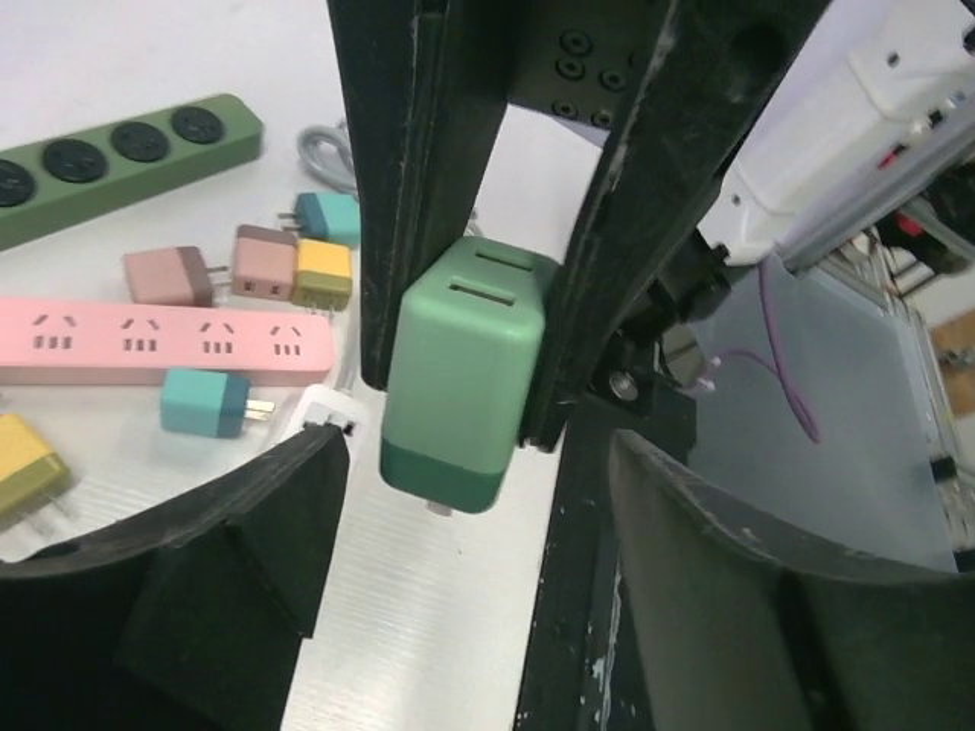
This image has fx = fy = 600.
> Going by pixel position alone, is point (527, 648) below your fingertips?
Yep.
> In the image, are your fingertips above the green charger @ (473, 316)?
Nope.
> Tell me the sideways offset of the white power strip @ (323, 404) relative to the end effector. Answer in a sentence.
It's 10.6 cm to the left.
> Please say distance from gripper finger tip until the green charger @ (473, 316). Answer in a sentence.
Distance is 5.7 cm.
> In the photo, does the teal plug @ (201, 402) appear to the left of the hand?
Yep.
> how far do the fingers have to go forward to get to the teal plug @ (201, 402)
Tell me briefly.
The teal plug @ (201, 402): 11.5 cm.
